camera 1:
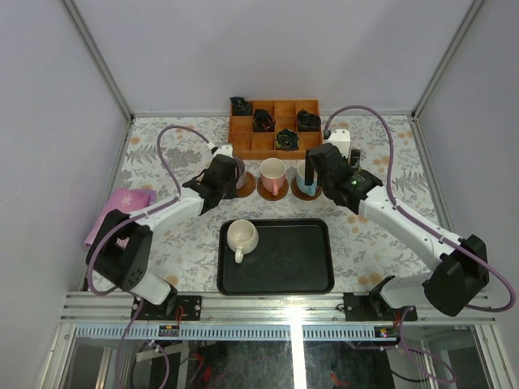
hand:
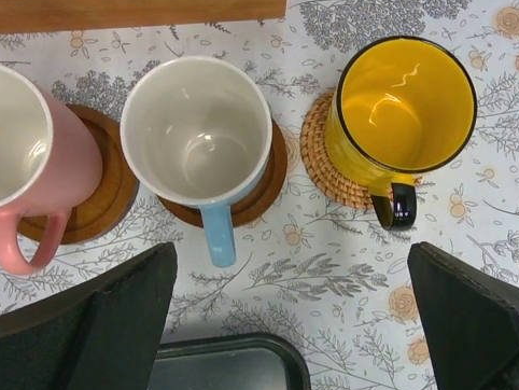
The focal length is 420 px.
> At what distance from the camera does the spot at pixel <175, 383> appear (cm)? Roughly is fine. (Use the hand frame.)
Approx. 32 centimetres
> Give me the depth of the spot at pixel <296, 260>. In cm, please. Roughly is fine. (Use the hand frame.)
Approx. 33 centimetres
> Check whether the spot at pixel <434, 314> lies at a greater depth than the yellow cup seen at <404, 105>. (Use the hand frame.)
No
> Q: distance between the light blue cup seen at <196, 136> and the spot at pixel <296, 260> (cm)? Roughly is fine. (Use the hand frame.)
Approx. 12 centimetres
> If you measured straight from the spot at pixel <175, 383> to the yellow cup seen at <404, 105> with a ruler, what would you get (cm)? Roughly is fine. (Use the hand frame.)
Approx. 28 centimetres
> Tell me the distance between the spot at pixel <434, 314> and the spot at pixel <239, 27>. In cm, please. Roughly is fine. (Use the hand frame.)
Approx. 30 centimetres
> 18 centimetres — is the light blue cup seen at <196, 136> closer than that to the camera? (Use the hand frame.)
No
